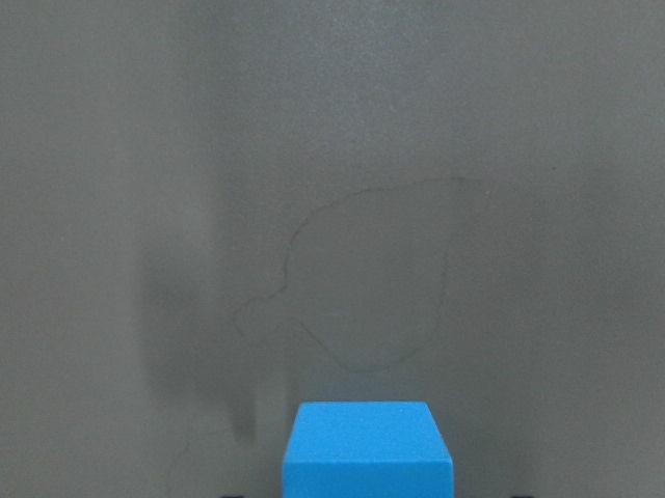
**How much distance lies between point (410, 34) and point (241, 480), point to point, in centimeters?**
18.5 centimeters.

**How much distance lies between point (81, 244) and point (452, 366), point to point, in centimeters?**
15.3 centimeters.

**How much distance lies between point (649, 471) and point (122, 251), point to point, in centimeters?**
22.1 centimeters.

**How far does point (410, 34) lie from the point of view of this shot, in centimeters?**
18.2 centimeters.

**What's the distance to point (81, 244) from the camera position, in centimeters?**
18.9 centimeters.

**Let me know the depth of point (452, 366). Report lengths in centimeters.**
18.5 centimeters.

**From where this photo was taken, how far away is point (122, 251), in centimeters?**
18.8 centimeters.

